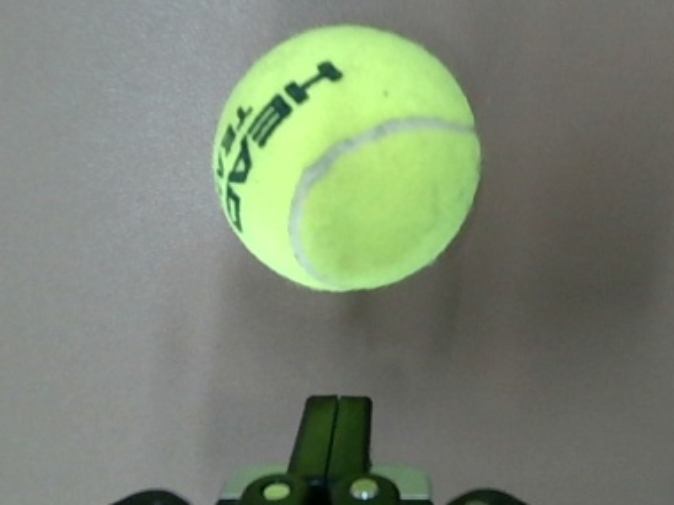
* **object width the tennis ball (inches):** 2.5
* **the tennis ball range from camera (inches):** 5.8
